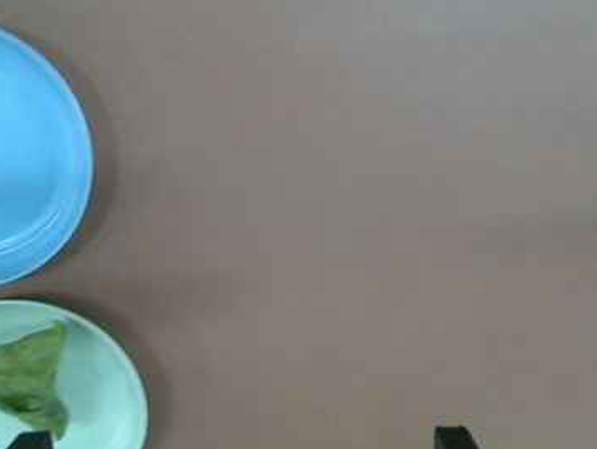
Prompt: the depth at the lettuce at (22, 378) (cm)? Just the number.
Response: 47.3

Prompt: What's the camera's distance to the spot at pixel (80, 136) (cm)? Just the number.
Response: 46.4

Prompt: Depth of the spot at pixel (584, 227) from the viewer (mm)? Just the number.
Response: 541

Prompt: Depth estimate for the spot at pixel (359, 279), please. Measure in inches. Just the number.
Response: 21.1

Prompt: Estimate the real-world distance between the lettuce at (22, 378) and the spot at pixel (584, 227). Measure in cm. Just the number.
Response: 46.0

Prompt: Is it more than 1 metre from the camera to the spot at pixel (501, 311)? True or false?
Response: False

